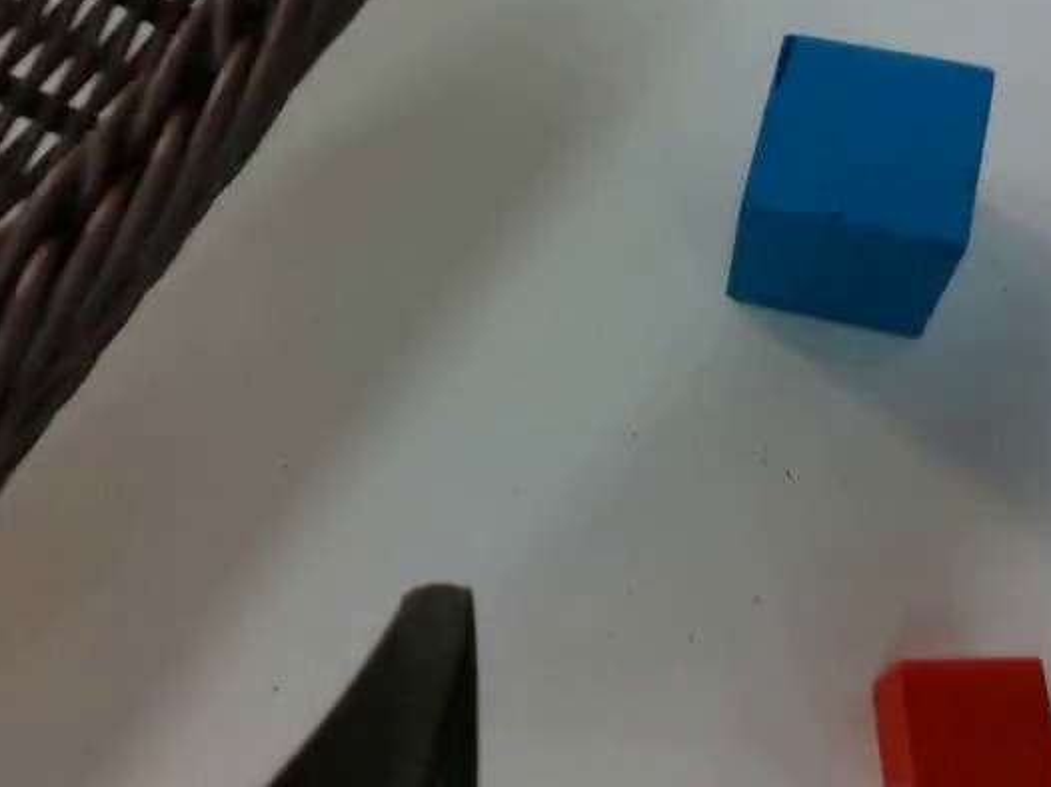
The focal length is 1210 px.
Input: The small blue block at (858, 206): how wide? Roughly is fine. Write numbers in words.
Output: two inches
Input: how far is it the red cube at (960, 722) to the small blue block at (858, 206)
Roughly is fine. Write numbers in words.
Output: four inches
